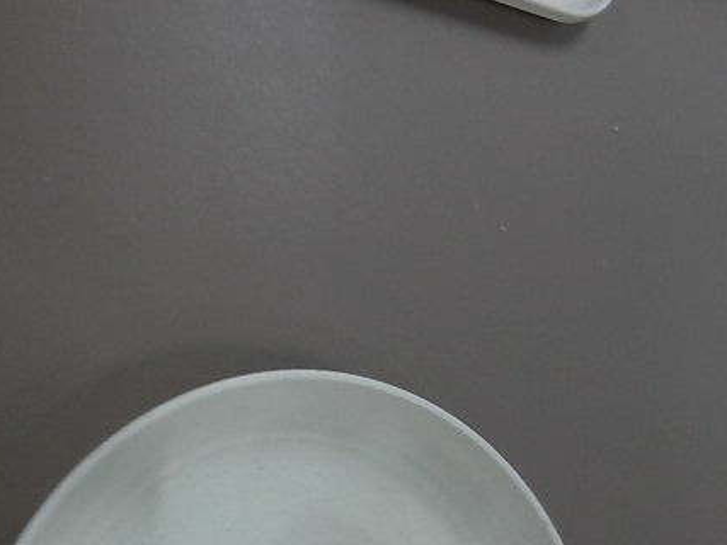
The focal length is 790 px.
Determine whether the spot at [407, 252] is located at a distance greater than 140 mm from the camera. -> yes
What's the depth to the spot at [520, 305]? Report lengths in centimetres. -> around 32.5 cm
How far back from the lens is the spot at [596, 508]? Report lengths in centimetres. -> around 31.5 cm
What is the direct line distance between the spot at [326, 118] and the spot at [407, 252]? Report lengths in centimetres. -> around 6.0 cm
